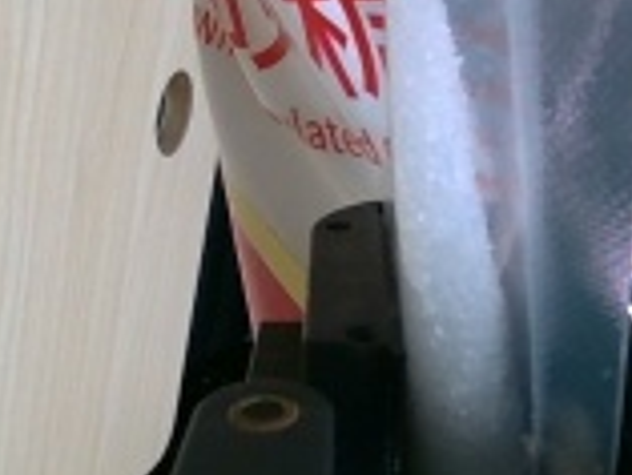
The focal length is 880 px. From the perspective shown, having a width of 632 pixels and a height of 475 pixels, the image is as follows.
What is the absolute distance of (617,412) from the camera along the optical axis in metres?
0.072

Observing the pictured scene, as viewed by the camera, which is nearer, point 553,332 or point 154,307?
point 553,332

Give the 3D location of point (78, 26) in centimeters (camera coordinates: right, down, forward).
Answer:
(-10.1, -9.1, 37.8)

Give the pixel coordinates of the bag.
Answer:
(316,2)

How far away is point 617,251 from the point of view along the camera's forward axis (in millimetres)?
69

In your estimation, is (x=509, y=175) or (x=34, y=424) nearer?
(x=509, y=175)

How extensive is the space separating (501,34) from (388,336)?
3.0cm

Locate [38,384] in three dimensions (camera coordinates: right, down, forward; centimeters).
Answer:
(-13.0, 6.9, 42.1)

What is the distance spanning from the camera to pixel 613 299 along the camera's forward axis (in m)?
0.070

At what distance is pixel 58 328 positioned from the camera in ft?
1.407

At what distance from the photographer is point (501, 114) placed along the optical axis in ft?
0.224

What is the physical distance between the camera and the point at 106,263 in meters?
0.464

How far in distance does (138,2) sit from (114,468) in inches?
11.11

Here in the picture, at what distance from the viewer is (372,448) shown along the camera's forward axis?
0.258 ft

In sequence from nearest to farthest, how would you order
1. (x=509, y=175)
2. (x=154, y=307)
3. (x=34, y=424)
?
(x=509, y=175), (x=34, y=424), (x=154, y=307)

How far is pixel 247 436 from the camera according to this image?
69 millimetres

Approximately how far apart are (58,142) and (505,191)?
343 millimetres
